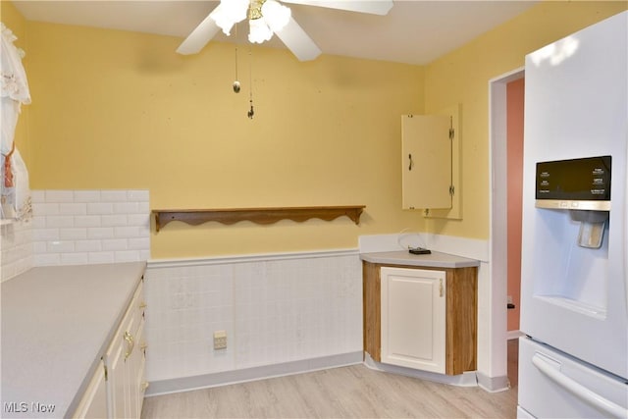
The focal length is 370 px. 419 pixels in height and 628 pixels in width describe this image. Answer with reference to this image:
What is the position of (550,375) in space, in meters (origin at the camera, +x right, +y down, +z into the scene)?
(0.85, 0.59, 1.31)

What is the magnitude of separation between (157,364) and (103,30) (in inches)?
85.3

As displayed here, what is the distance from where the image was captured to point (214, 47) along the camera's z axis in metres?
2.52

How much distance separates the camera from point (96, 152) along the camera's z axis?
7.64 ft

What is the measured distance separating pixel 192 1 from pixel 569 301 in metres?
2.24

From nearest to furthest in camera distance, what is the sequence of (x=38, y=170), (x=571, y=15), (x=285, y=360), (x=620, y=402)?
1. (x=620, y=402)
2. (x=571, y=15)
3. (x=38, y=170)
4. (x=285, y=360)

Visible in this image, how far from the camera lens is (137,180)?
2402 mm

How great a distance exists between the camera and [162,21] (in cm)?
222

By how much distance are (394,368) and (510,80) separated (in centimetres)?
213

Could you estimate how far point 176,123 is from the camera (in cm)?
246

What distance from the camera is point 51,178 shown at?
7.40 ft

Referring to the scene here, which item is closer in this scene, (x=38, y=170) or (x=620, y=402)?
(x=620, y=402)

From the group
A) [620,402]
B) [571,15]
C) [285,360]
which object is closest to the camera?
[620,402]

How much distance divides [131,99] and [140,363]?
63.7 inches

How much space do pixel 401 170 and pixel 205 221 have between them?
1.55 metres

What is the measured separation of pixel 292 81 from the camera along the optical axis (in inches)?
106

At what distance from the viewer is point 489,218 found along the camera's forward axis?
8.03ft

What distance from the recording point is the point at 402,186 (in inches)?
109

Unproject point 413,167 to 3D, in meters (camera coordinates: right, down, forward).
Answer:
(0.74, -0.31, 2.72)

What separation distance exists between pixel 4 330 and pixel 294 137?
200 centimetres

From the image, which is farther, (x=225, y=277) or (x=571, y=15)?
(x=225, y=277)

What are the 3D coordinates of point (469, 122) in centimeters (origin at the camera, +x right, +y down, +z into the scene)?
(111, -62, 262)

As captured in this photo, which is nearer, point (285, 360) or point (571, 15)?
point (571, 15)
